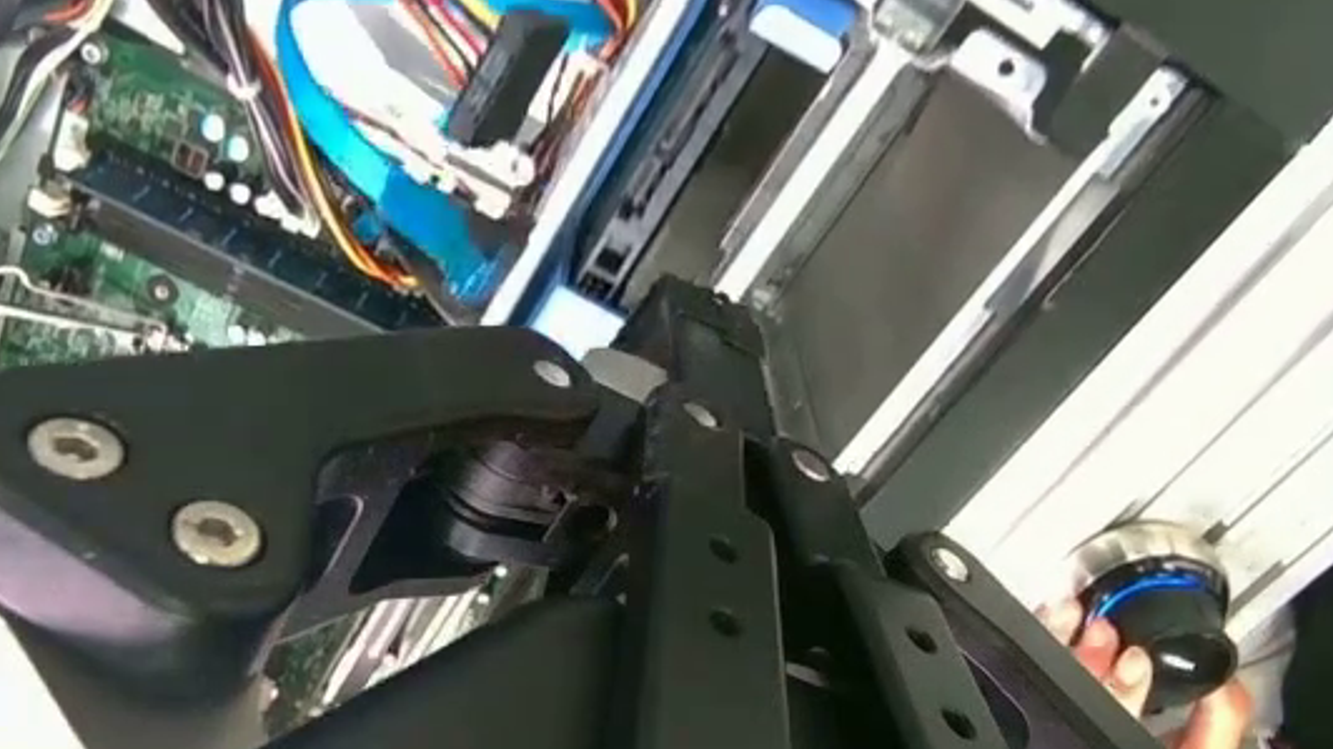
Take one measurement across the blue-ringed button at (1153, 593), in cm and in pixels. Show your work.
Real span ≈ 7.5 cm
Edges: (1108, 526), (1215, 686)
Span in the image = √((1215 - 1108)² + (686 - 526)²) = 192 px
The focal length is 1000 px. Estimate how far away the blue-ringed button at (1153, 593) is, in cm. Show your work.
Depth = focal length · real span / span in the image = 1000 · 7.5 / 192 = 39.1 cm
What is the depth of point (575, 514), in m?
0.112
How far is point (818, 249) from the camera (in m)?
0.356
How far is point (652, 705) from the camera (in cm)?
6.9
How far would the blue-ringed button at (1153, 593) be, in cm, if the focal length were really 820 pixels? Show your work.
Depth = focal length · real span / span in the image = 820 · 7.5 / 192 = 32.0 cm
